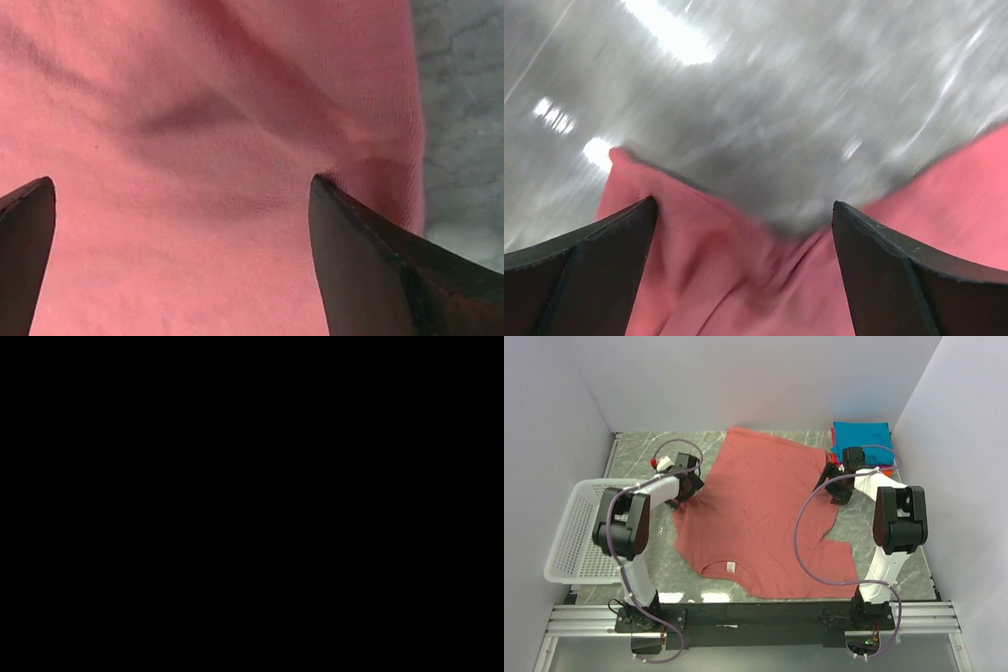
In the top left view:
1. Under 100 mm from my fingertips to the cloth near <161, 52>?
yes
